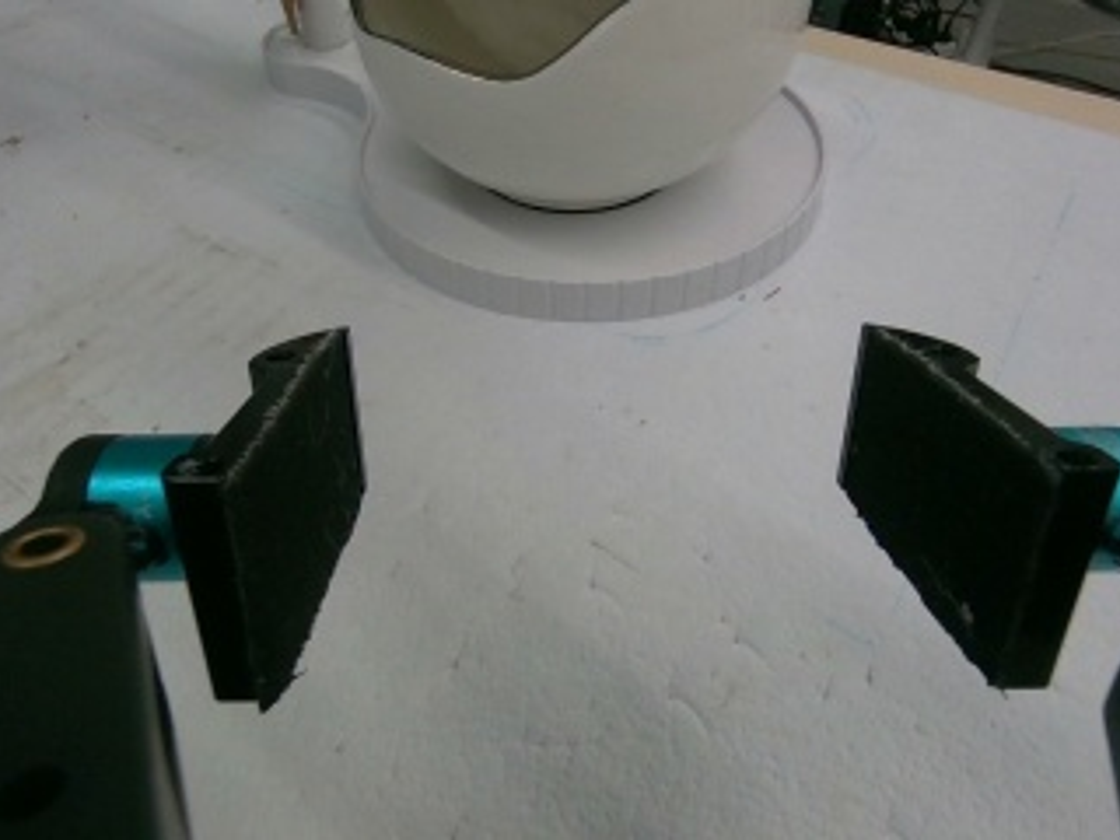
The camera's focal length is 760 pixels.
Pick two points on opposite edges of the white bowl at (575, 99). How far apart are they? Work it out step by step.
Real span: about 10.9 cm
Opposite edges: (386, 105), (764, 105)
Apparent span = 764 - 386 = 378 px
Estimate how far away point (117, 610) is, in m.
0.062
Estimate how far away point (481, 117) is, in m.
0.200
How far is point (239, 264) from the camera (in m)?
0.256
